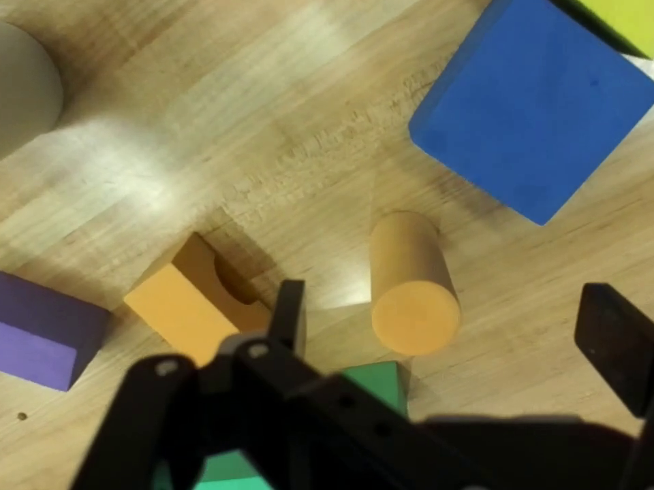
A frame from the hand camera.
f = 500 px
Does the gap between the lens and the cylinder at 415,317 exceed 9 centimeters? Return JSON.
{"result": true}
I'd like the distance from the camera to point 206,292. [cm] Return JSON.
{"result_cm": 26.3}
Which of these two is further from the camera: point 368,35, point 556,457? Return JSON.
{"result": "point 368,35"}
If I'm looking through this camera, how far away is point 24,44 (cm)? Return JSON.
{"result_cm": 23.8}
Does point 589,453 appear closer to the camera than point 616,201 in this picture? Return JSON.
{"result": true}
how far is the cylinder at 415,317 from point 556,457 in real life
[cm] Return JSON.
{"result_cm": 12.4}
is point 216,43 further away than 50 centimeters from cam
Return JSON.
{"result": false}
